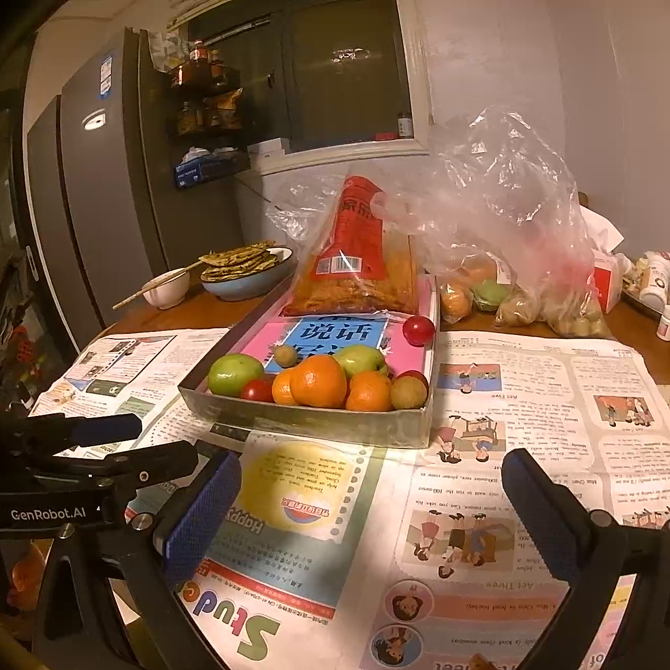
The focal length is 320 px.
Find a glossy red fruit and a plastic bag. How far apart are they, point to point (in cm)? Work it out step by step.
Glossy red fruit: pixel (418, 329), depth: about 31.4 cm
Plastic bag: pixel (357, 266), depth: about 36.8 cm
Offset across the image: about 10.4 cm
Depth offset = 36.8 - 31.4 = 5.4 cm
Total distance = sqrt(offset across the image^2 + depth offset^2) = sqrt(10.4^2 + 5.4^2) = 11.7 cm
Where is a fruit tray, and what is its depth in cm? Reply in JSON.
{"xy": [263, 329], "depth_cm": 39.2}
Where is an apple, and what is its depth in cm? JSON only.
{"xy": [232, 370], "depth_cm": 25.8}
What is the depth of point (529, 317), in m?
0.342
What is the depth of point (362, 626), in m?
0.125
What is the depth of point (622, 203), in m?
0.861
